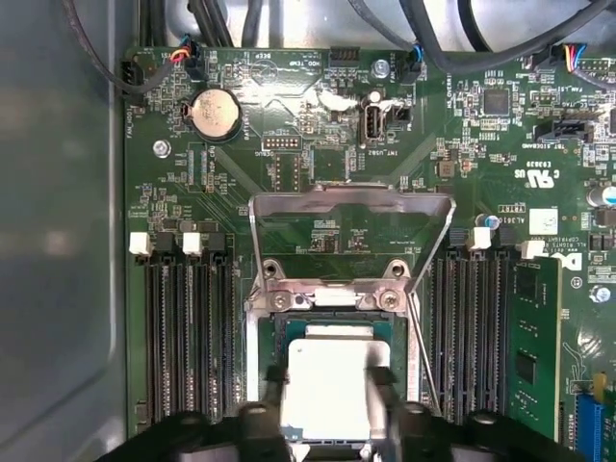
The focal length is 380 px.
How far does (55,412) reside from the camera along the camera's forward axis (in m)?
0.123

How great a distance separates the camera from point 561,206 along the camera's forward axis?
0.172 metres

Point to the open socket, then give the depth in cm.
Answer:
(332, 301), 16.3 cm

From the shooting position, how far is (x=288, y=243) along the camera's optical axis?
0.552ft

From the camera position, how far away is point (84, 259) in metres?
0.140

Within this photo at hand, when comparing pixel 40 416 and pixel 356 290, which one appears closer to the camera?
pixel 40 416

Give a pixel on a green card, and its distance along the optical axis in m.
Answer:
[534,337], 0.150 m

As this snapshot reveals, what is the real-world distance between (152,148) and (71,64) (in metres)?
0.043

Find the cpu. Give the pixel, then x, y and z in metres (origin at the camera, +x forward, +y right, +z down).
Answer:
[332, 370], at (0.154, 0.010, 0.055)

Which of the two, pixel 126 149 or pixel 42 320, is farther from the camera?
pixel 126 149

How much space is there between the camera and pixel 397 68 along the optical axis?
168 millimetres

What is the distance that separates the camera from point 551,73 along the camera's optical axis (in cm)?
17.0

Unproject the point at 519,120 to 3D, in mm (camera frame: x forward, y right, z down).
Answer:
(170, 95, -52)

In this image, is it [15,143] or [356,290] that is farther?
[356,290]

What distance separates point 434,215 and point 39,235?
0.149 meters

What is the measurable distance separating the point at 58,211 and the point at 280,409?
0.314ft

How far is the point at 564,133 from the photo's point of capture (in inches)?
6.49

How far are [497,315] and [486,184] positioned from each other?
59mm

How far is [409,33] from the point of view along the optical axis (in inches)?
7.00

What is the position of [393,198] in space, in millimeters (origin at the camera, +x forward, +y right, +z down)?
(169, 38, -16)
